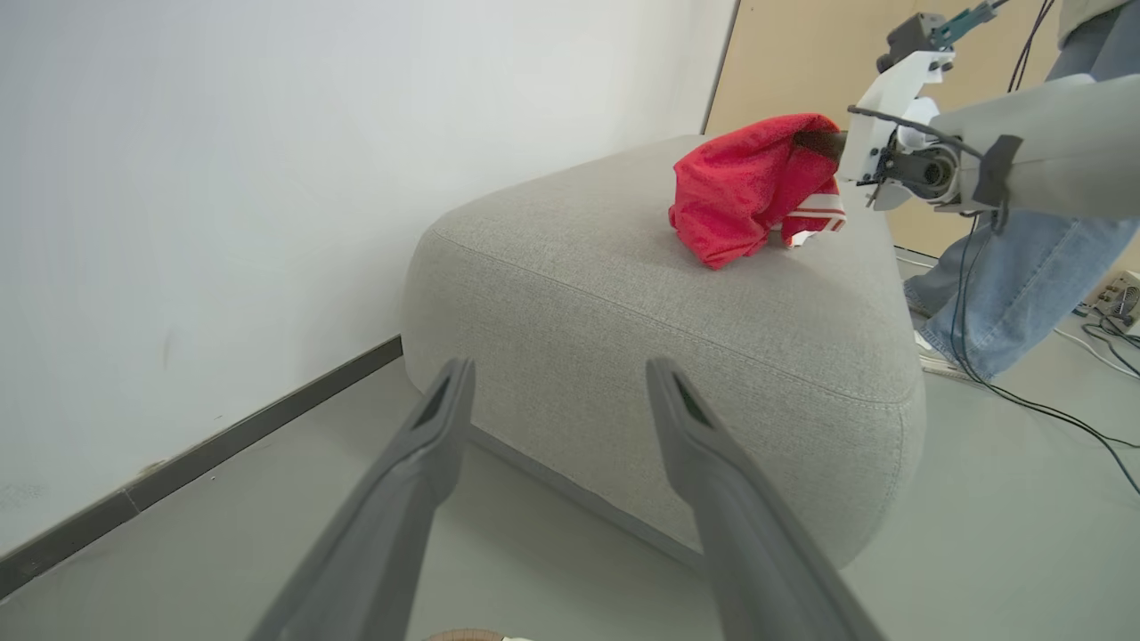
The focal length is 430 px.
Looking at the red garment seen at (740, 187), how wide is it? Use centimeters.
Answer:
10.6 cm or so.
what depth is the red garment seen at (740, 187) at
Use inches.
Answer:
The red garment seen at (740, 187) sits about 15.7 in away.
